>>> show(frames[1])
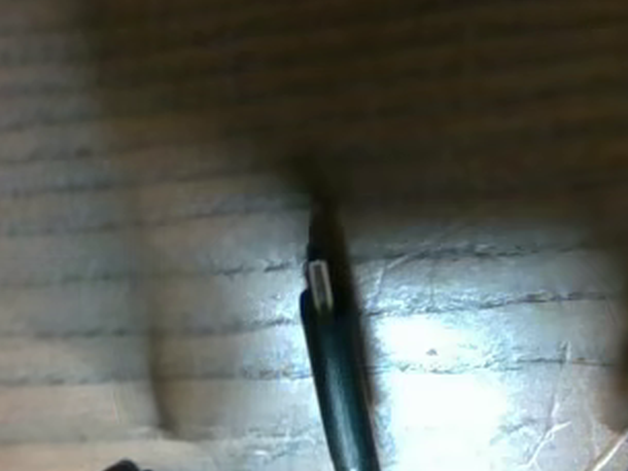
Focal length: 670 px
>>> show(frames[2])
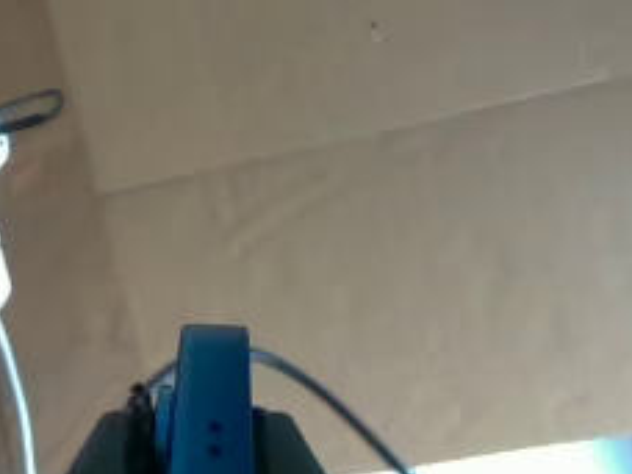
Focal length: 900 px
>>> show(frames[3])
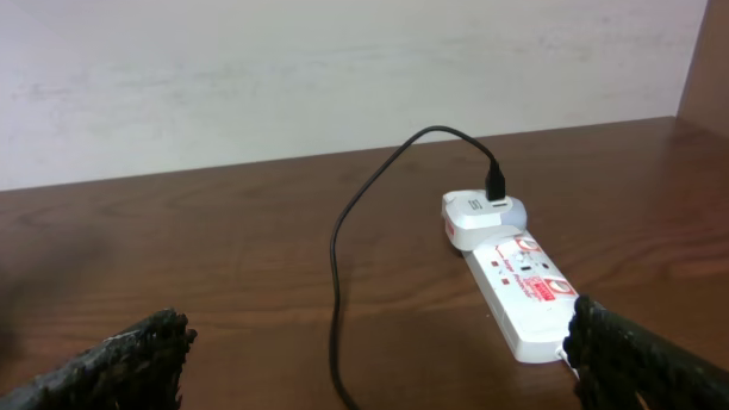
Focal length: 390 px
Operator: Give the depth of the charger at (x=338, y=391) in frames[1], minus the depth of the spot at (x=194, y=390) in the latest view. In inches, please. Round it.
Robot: -7 inches.
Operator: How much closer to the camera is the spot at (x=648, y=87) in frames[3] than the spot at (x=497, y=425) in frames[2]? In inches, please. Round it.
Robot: 19 inches.
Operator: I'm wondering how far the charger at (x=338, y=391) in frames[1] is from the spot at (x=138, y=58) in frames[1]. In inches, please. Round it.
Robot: 2 inches.
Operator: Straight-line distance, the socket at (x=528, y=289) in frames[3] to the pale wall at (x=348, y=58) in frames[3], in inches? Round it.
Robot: 16 inches.
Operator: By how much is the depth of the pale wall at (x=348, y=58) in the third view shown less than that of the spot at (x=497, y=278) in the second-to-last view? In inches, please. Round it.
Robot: 20 inches.
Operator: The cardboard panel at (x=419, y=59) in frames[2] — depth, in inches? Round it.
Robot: 39 inches.
